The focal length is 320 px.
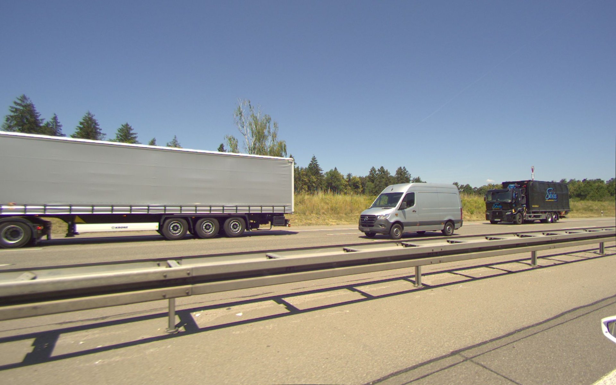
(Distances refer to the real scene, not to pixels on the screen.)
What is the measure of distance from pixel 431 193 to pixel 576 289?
35.6 ft

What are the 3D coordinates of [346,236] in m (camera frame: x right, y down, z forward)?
(1.65, 1.80, 14.34)

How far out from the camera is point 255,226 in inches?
625

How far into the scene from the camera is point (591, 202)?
6015cm

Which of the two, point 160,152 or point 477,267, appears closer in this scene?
point 477,267

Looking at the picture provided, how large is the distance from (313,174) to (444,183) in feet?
22.8

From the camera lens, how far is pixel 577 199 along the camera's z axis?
61.8 meters

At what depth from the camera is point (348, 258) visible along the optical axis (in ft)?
14.5

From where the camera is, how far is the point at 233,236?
49.3 ft

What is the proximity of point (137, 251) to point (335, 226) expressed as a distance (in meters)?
14.3

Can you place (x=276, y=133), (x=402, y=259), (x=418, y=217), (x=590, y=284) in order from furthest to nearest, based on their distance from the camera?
(x=276, y=133) > (x=418, y=217) > (x=590, y=284) > (x=402, y=259)

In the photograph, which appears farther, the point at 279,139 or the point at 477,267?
the point at 279,139

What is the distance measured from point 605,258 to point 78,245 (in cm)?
1630

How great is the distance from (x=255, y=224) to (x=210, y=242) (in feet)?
13.2

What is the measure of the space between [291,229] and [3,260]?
1268 cm

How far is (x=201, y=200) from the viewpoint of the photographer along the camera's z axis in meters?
14.6

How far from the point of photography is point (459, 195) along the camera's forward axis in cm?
1690

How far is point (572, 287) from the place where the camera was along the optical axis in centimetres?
545

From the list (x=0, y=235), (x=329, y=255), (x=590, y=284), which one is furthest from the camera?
(x=0, y=235)

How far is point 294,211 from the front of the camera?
56.6 feet

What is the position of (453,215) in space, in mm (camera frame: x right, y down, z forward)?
(7424, 1048, 16368)

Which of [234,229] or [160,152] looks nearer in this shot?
[160,152]

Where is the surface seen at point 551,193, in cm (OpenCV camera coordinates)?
(2462, -10, 3230)
